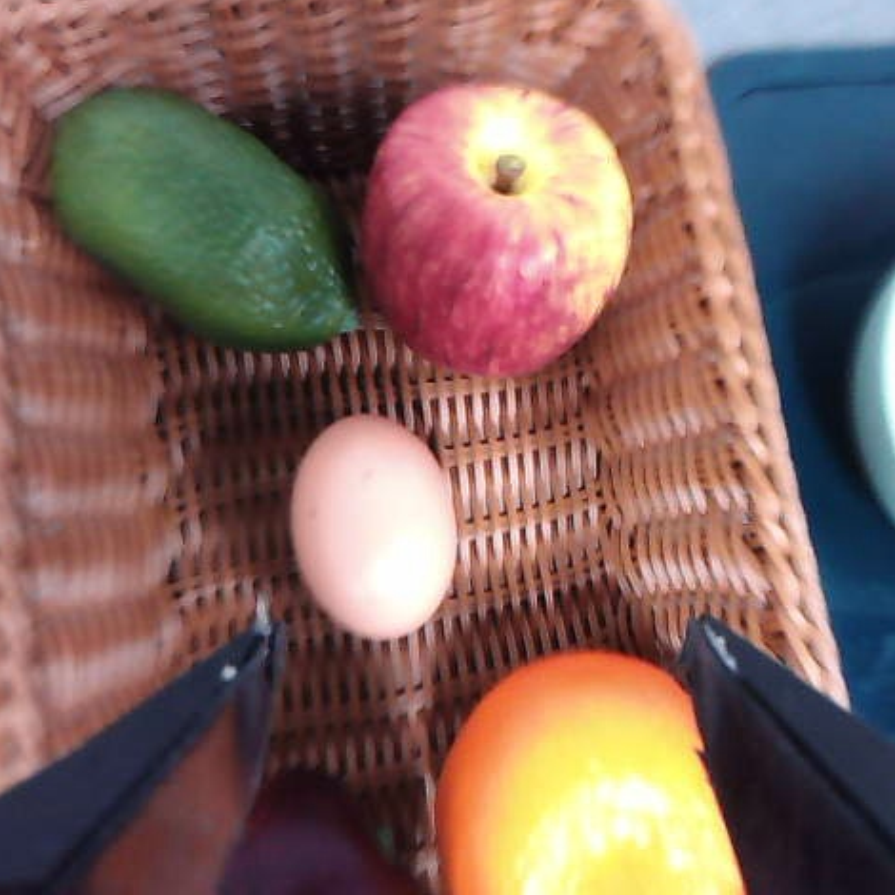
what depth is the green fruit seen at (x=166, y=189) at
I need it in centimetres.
20.5 cm

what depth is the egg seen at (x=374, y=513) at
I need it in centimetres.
21.9 cm

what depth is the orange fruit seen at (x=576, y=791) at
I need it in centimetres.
19.7 cm

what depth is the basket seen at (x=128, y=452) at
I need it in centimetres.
23.6 cm

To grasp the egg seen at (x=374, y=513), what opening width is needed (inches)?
1.7 in

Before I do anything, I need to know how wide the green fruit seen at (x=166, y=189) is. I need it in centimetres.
4.7 cm

